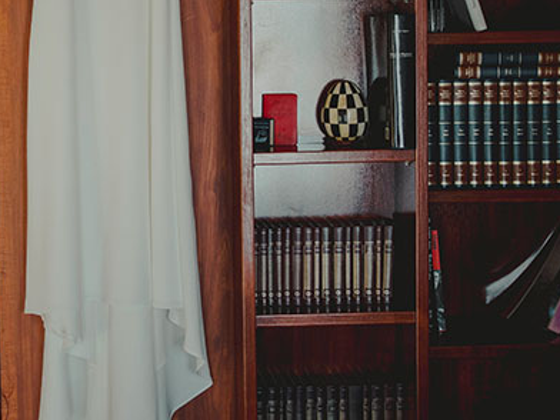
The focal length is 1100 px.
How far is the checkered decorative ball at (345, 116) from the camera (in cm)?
275.6
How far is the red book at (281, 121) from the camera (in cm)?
285.5
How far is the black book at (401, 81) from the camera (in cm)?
265.8
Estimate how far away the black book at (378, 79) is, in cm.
275.2
